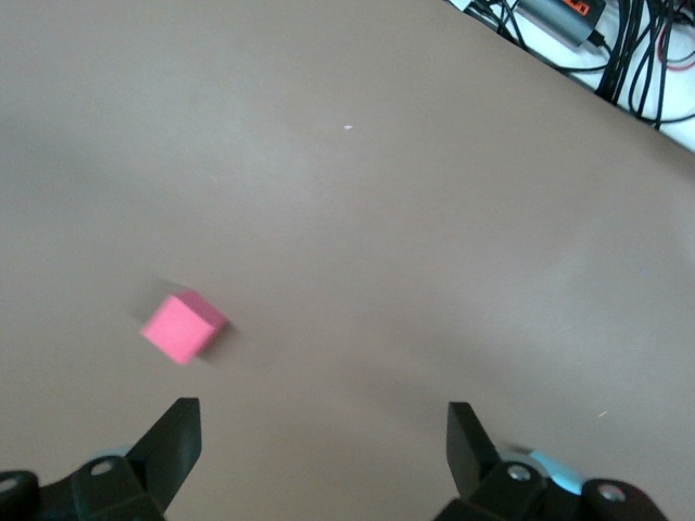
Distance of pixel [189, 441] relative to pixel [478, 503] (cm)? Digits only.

9.8

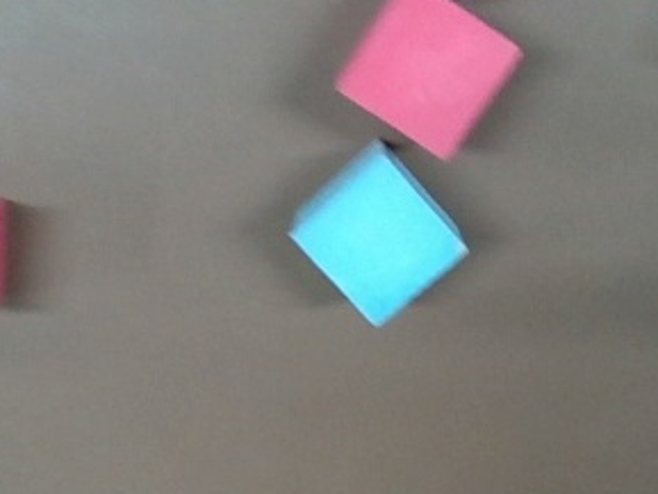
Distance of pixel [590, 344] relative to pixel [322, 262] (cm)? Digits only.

17.1

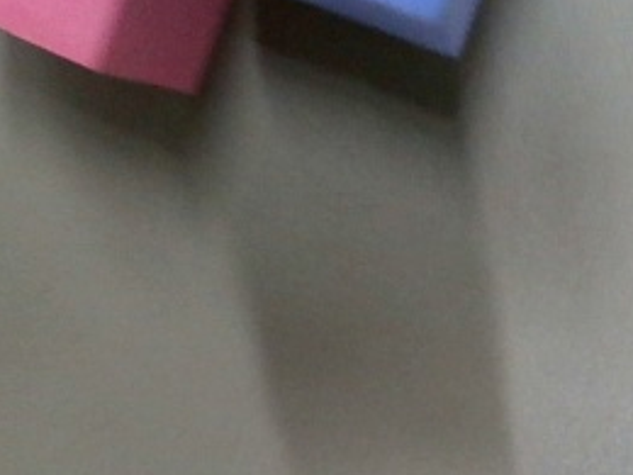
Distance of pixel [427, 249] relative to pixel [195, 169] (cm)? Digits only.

6.8

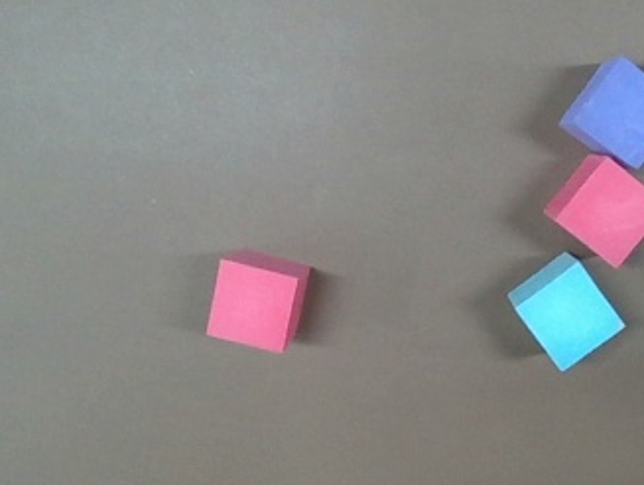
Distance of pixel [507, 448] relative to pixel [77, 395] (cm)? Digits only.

36.4

